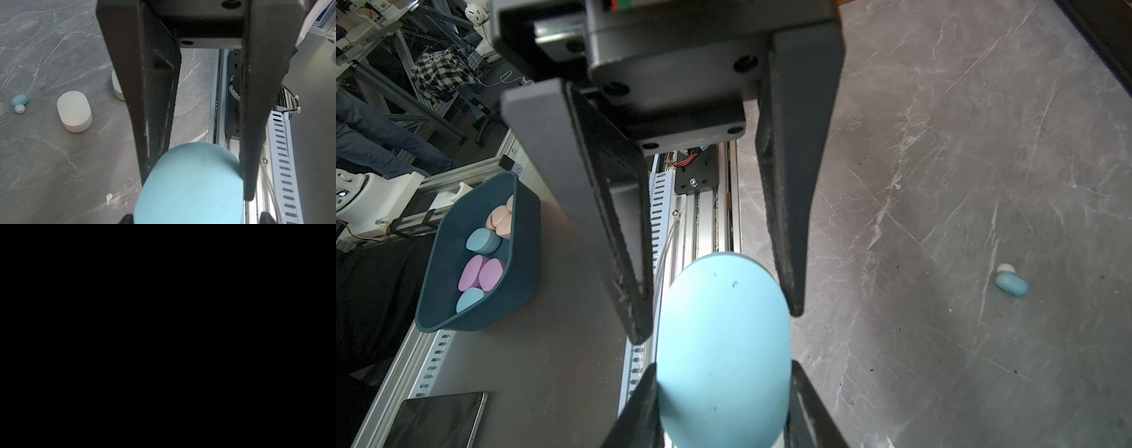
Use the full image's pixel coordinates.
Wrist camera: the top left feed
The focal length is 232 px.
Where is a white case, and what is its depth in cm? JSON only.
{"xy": [74, 111], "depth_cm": 33.2}
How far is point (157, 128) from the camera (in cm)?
11.2
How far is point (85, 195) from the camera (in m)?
0.295
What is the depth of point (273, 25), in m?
0.080
